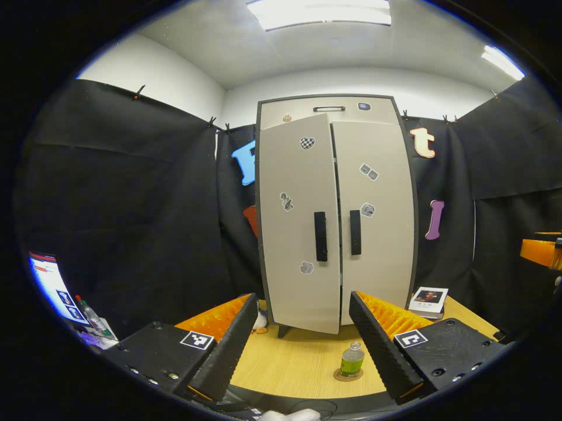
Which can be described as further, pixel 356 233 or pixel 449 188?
pixel 449 188

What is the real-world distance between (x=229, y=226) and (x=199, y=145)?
2.280ft

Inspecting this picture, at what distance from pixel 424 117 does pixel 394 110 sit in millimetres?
930

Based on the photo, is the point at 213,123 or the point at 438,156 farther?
the point at 213,123

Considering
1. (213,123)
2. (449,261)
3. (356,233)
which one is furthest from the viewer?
(213,123)

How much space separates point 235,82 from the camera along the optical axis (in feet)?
6.079

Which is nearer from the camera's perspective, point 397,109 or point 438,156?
point 397,109

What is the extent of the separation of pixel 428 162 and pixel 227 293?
72.17 inches

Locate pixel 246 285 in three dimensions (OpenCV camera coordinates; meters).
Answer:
(-0.287, 0.669, 1.368)

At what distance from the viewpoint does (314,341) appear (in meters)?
0.573

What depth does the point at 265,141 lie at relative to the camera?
0.622 metres

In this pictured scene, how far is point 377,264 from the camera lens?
0.497 meters

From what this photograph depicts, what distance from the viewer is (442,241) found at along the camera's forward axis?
906mm

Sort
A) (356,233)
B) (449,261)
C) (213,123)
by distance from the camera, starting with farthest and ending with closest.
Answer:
(213,123)
(449,261)
(356,233)

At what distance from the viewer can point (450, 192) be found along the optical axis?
0.894m

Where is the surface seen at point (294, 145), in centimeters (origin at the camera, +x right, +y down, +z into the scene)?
(3.8, -23.8, 56.7)

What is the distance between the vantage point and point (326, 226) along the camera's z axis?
51.8cm

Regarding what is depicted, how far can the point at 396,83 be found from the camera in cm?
132.4

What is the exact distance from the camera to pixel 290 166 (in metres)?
0.572

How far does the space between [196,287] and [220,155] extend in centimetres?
108.3

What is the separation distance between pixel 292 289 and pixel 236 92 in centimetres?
252.9

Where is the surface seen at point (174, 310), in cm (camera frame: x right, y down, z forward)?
(-63.6, 63.6, 80.4)

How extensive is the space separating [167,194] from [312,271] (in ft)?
2.888
